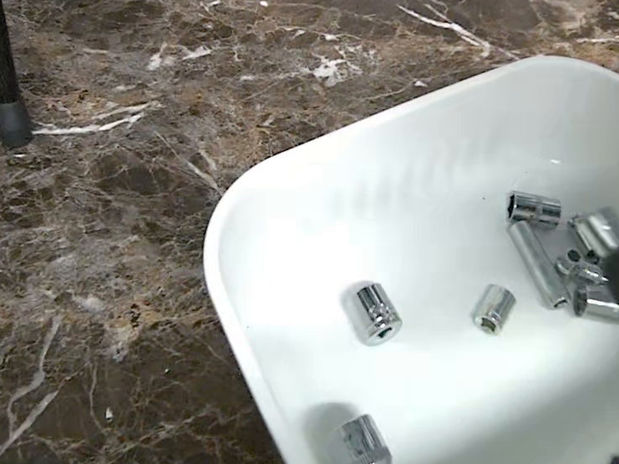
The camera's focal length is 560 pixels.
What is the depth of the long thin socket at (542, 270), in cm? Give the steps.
Real span ≈ 4.7 cm
Opposite edges: (516, 221), (561, 306)
Span in the image = √((561 − 516)² + (306 − 221)²) = 96 px
Distance from the camera = focal length × real span / span in the image = 560 × 4.7 / 96 = 27.4 cm
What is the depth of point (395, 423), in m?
0.242
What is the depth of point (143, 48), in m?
0.386
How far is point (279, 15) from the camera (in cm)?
42.2
